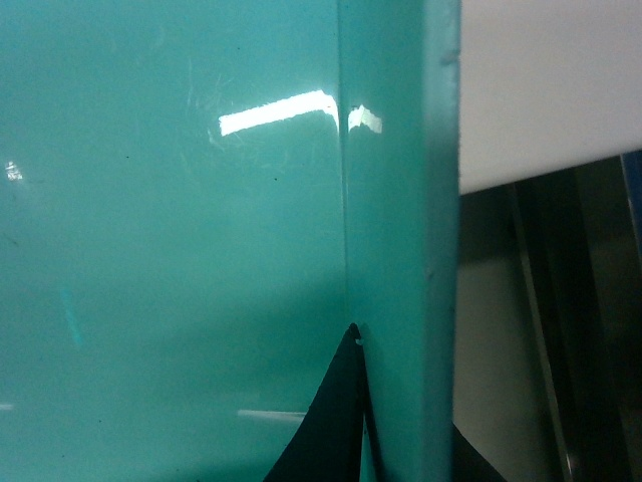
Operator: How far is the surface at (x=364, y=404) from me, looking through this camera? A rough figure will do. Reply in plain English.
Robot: Its depth is about 0.08 m.
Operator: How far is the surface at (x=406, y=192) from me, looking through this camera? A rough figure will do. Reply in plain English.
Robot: Its depth is about 0.07 m.
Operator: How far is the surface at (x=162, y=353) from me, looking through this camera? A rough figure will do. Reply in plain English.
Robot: Its depth is about 0.15 m.
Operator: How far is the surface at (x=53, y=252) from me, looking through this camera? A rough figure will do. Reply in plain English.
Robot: Its depth is about 0.14 m.
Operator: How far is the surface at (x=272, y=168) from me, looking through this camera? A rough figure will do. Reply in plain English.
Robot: Its depth is about 0.13 m.
